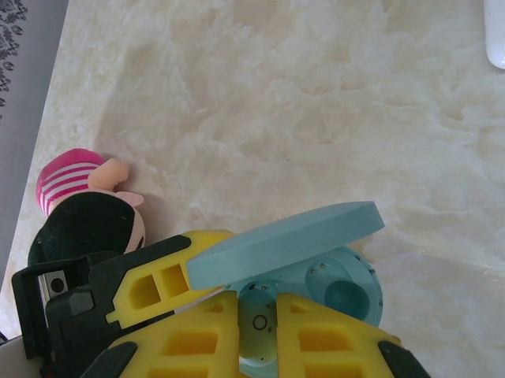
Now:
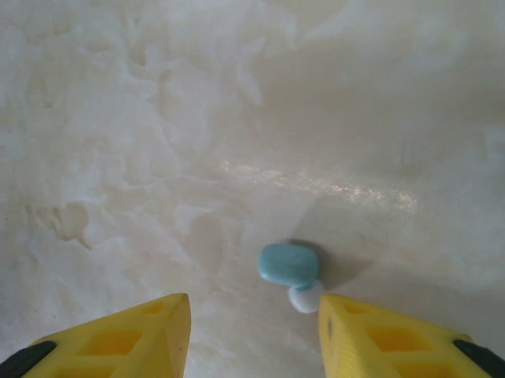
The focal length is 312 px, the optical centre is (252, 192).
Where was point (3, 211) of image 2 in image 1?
[242, 226]
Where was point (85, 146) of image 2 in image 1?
[375, 177]
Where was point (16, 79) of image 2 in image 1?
[281, 118]
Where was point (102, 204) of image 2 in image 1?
[395, 224]
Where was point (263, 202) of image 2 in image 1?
out of view
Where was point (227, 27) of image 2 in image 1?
out of view
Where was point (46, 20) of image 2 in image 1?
[331, 77]
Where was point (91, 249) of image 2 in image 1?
[374, 262]
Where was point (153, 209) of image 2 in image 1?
[466, 230]
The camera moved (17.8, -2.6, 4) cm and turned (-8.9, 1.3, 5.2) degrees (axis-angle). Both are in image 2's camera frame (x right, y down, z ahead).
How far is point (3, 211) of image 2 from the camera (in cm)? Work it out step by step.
Same point in image 1: (242, 226)
Lens distortion: small
Without the rotation = (242, 226) rotated by (8.9, -1.3, -5.2) degrees = (236, 179)
Disparity in x = 236 - 3 = 233 px
Pixels from centre = 236 - 252 = -16 px
Depth = (focal length * move right - pixels from centre * move ahead) / disparity = (312 * 17.8 - (-16) * 4) / 233 = (5553.6 - (-64)) / 233 = 5617.6 / 233 = 24.1 cm
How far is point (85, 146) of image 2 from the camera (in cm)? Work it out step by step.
Same point in image 1: (375, 177)
Lens distortion: small
Without the rotation = (375, 177) rotated by (8.9, -1.3, -5.2) degrees = (365, 117)
Disparity in x = 365 - 85 = 280 px
Pixels from centre = 365 - 252 = 113 px
Depth = (focal length * move right - pixels from centre * move ahead) / disparity = (312 * 17.8 - 113 * 4) / 280 = (5553.6 - 452) / 280 = 5101.6 / 280 = 18.2 cm
